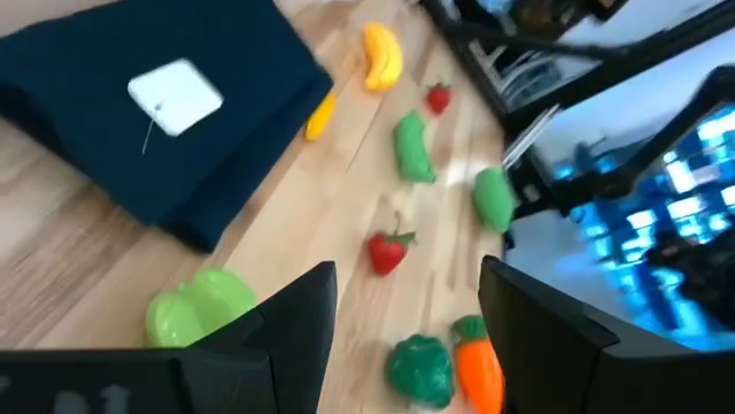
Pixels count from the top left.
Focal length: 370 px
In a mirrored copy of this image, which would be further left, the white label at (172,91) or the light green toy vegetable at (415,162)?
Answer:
the light green toy vegetable
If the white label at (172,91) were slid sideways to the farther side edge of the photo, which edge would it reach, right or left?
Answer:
right
